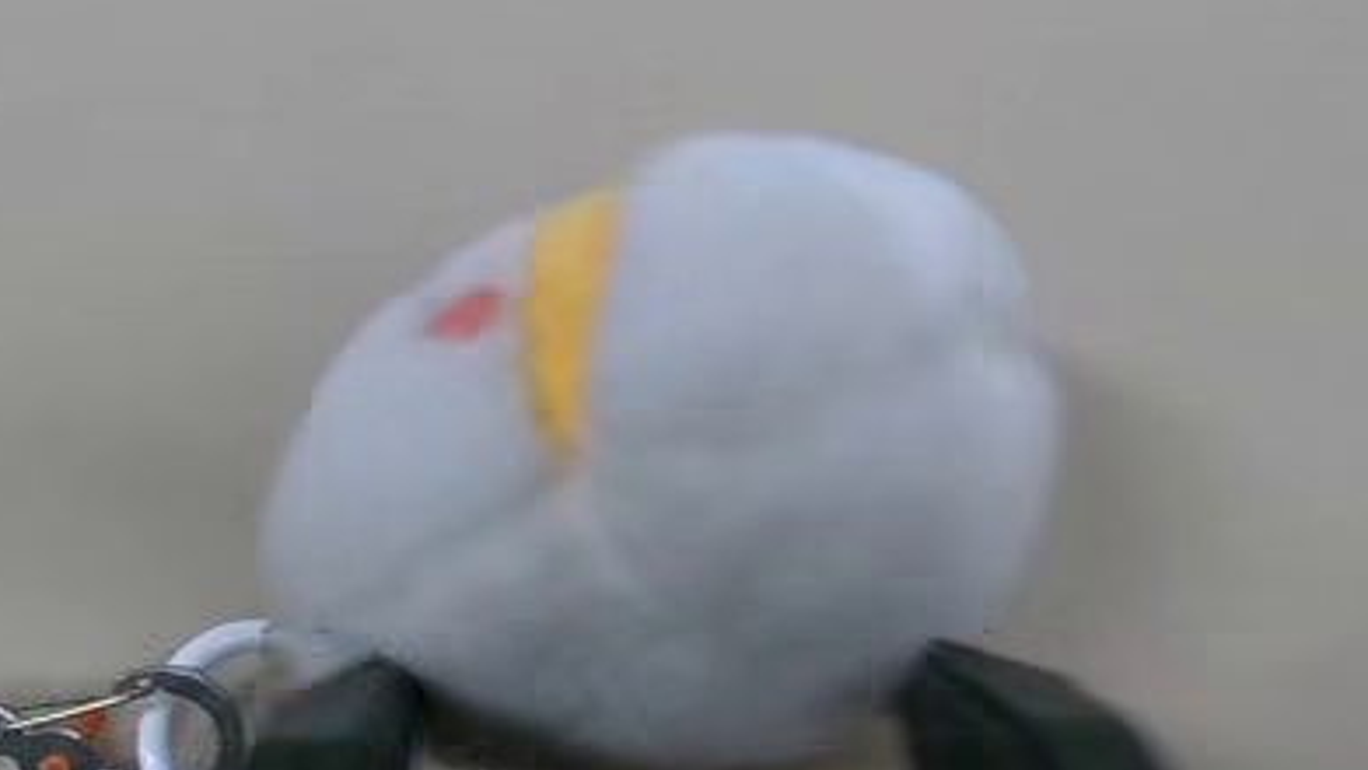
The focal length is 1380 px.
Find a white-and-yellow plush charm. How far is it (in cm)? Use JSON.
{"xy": [663, 474], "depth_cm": 8.9}
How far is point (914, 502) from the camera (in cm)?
9.2
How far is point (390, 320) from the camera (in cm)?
11.1
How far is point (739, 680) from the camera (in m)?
0.09
